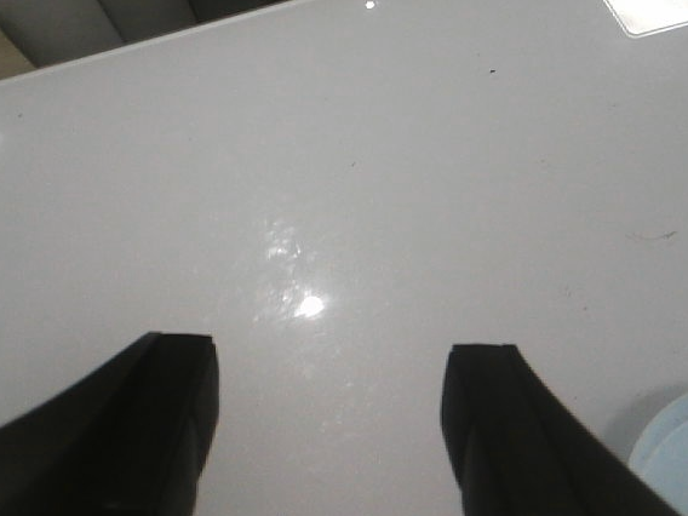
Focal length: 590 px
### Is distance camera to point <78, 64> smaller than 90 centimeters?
Yes

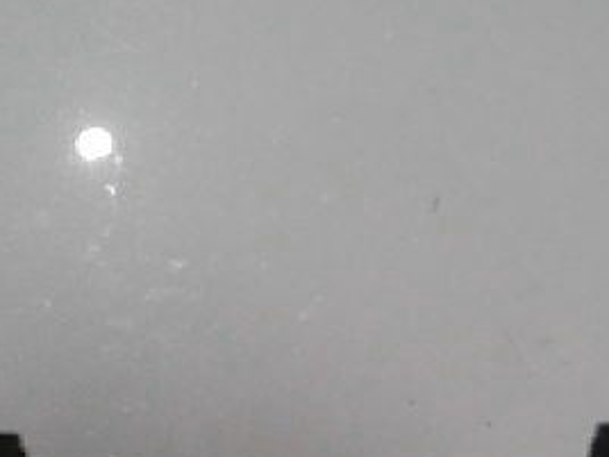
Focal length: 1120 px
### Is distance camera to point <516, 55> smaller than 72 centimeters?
Yes

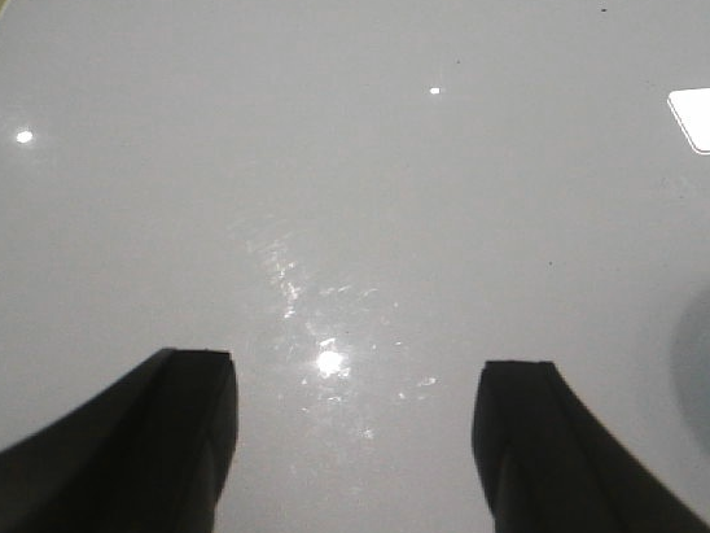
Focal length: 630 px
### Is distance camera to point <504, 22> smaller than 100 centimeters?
Yes

